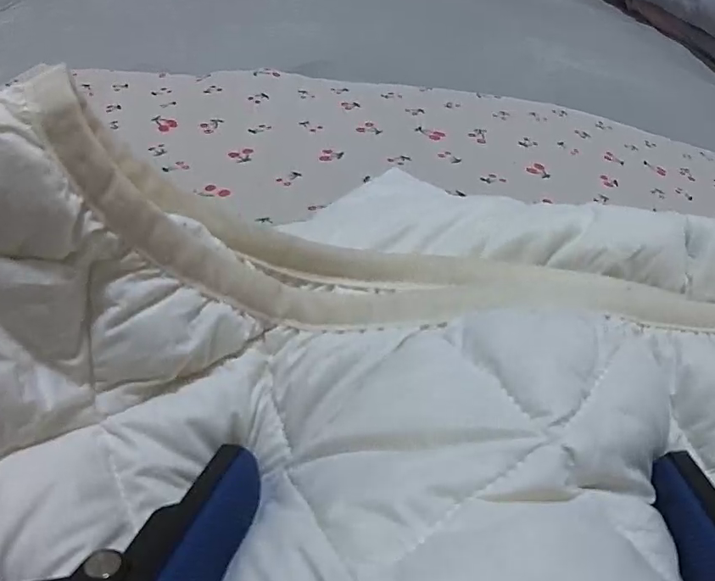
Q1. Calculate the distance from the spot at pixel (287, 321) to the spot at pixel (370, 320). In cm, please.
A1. around 2 cm

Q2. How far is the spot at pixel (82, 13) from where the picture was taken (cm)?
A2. around 52 cm

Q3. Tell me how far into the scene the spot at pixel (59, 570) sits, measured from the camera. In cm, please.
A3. around 8 cm

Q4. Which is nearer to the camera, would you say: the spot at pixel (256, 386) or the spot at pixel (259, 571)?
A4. the spot at pixel (259, 571)

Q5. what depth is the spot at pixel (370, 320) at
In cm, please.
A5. around 12 cm

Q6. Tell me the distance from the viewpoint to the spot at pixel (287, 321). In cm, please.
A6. around 13 cm

